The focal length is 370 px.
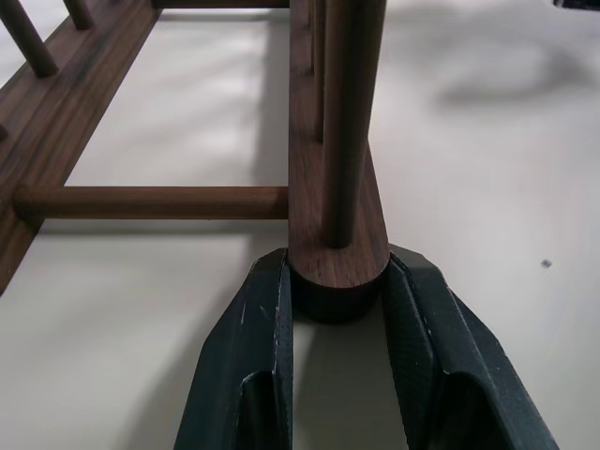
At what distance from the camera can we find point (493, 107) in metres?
0.160

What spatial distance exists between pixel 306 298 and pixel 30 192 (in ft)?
0.298

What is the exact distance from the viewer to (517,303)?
10.2cm

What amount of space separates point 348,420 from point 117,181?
110 millimetres

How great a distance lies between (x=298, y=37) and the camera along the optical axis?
15.3 cm

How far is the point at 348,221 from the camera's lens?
3.18 inches

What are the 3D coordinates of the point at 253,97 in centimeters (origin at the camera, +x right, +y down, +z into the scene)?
(-2.1, -5.8, 16.6)

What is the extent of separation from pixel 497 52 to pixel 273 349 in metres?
0.201

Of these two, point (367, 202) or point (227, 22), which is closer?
point (367, 202)

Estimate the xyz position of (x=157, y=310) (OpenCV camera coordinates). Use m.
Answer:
(-0.039, 0.023, 0.100)

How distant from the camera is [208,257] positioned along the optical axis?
4.37 inches

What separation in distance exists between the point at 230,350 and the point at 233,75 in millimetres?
150

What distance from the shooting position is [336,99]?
6.1 cm

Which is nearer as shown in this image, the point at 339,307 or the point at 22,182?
the point at 339,307

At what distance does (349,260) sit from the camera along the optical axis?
3.29 inches

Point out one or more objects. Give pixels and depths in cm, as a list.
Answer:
- wooden dish rack [332,248]: 8.6 cm

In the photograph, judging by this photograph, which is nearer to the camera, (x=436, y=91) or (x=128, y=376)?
(x=128, y=376)

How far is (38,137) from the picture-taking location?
12.3 cm
